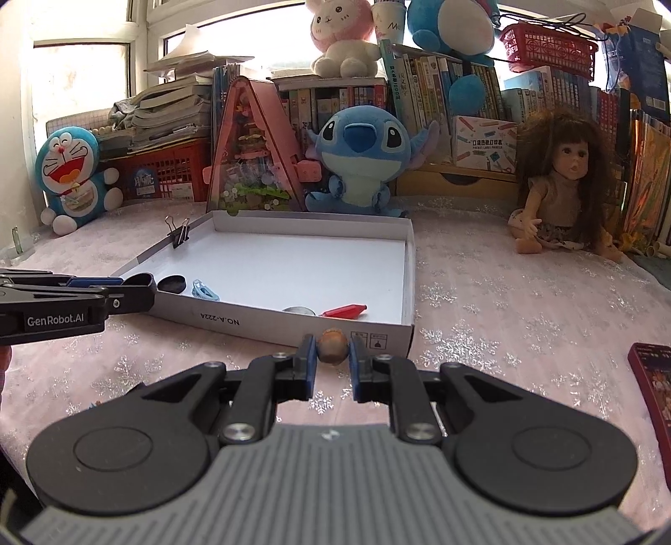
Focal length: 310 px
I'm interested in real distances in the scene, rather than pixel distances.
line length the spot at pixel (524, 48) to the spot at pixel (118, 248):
82.1 centimeters
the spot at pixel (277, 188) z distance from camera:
49.4 centimeters
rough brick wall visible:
False
